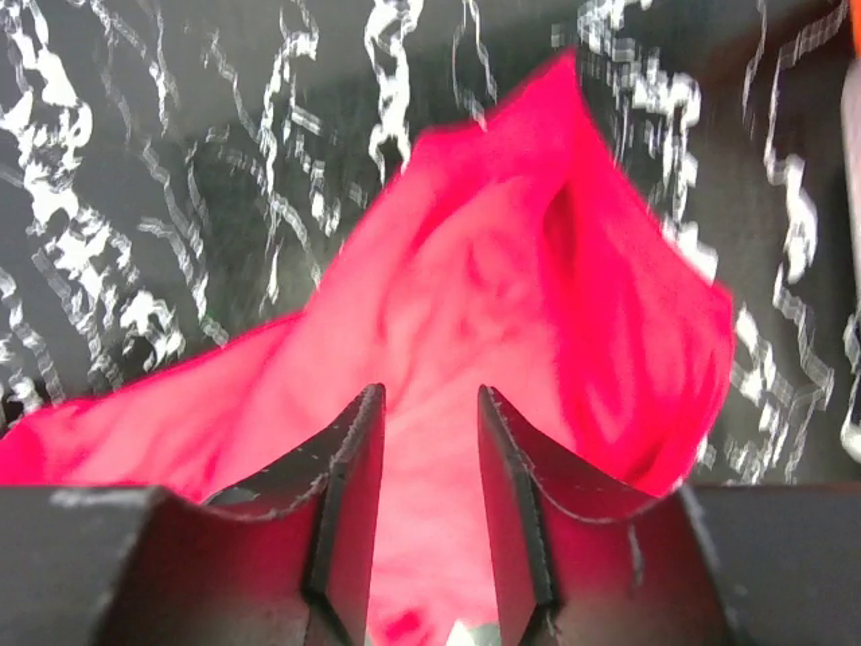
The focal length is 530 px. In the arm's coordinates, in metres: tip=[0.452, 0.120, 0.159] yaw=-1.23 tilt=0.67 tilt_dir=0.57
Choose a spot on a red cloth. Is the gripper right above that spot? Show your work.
Red cloth: at (509, 265)
Spot straight below the gripper: (478, 310)
Gap right in the image ≈ 0.015 m
Gap up in the image ≈ 0.024 m
Image right, in the arm's axes = (cos(yaw), sin(yaw)) = (cos(-1.23), sin(-1.23)) = (0.334, -0.942)
Image up, in the arm's axes = (-sin(yaw), cos(yaw)) = (0.942, 0.334)
Move = gap right × image right + gap up × image up = 0.015 × (0.334, -0.942) + 0.024 × (0.942, 0.334) = (0.028, -0.006) m
Goal = tip + move = (0.452, 0.120) + (0.028, -0.006) = (0.480, 0.114) m
Length of the move = √(0.028² + (-0.006)²) = 0.029 m
Lined up (within 0.02 m)? 0.029 ≥ 0.02, so no
